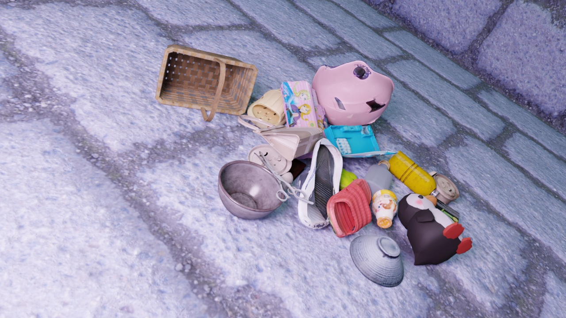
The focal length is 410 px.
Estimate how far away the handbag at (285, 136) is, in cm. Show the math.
Endpoints: (237, 120), (323, 136)
Actual size ≈ 21.6 cm
Apparent size = sqrt((323 - 237)^2 + (136 - 120)^2) = 87 px
Distance from the camera = focal length * actual size / apparent size = 410 * 21.6 / 87 = 101.8 cm
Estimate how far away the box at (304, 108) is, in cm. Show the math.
Endpoints: (303, 80), (303, 127)
Actual size ≈ 13.1 cm
Apparent size = 127 - 80 = 47 px
Distance from the camera = focal length * actual size / apparent size = 410 * 13.1 / 47 = 114.3 cm
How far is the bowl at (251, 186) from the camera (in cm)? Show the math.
Endpoints: (217, 189), (280, 189)
Actual size ≈ 13.3 cm
Apparent size = 280 - 217 = 63 px
Distance from the camera = focal length * actual size / apparent size = 410 * 13.3 / 63 = 86.6 cm
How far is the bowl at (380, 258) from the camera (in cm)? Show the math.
Endpoints: (352, 260), (401, 260)
Actual size ≈ 11.0 cm
Apparent size = 401 - 352 = 49 px
Distance from the camera = focal length * actual size / apparent size = 410 * 11.0 / 49 = 92.0 cm
